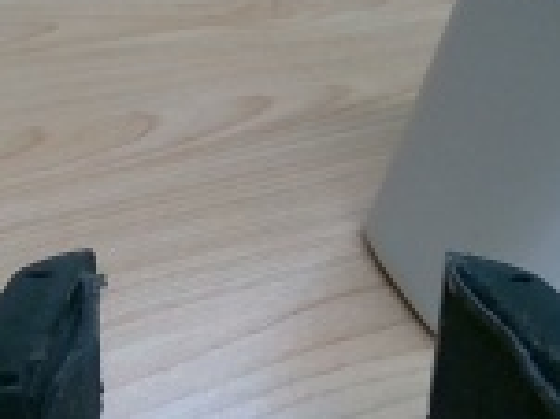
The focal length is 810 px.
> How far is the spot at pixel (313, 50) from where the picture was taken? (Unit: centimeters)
35.4cm.
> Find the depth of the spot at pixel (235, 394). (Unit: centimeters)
22.2cm.
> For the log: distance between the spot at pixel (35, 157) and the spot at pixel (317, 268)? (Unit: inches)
4.0in.
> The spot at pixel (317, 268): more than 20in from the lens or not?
No.
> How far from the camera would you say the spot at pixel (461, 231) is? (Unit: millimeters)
232mm.
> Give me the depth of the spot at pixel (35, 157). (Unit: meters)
0.267m.
